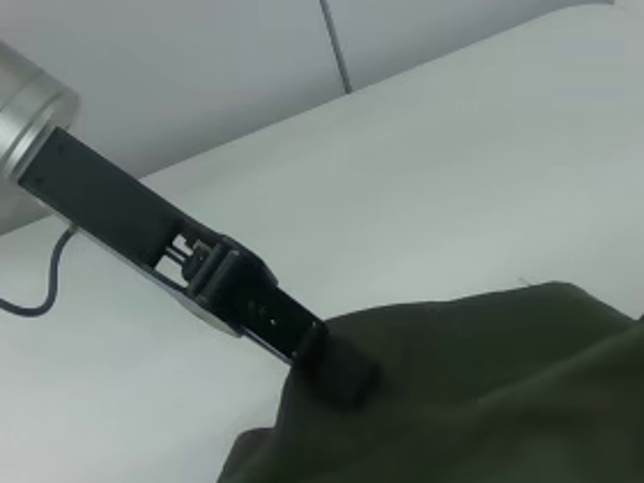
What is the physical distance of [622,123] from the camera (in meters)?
0.687

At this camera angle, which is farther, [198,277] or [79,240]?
[79,240]

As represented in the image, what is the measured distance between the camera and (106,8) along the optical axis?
779 mm

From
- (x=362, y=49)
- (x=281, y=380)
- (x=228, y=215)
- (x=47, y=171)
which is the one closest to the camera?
(x=47, y=171)

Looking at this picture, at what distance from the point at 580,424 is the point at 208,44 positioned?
0.406 metres

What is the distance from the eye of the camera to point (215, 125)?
2.728 ft

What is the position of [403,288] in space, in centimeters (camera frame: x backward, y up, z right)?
(-60.7, -2.1, 3.5)

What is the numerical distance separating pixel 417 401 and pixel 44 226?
32.6 centimetres

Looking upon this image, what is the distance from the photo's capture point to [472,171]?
0.687 metres

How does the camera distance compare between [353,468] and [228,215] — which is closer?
[353,468]

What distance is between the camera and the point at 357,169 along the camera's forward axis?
727 mm

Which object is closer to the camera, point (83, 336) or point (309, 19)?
point (83, 336)

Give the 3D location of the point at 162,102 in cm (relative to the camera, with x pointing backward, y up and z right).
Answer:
(-81.5, 8.2, -9.4)

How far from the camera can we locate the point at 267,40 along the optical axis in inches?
32.26

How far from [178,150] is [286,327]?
33.3 cm

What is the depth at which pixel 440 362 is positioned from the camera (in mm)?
543

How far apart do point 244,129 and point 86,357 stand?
9.68 inches

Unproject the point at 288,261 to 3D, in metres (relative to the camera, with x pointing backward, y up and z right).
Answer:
(-0.659, -0.009, -0.016)

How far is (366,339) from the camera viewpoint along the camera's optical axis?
22.46 inches

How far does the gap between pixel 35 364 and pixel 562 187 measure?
0.841 feet

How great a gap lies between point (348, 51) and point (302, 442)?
1.236 feet

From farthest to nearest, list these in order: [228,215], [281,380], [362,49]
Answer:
[362,49]
[228,215]
[281,380]

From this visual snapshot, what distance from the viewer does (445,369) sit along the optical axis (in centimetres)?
53.9
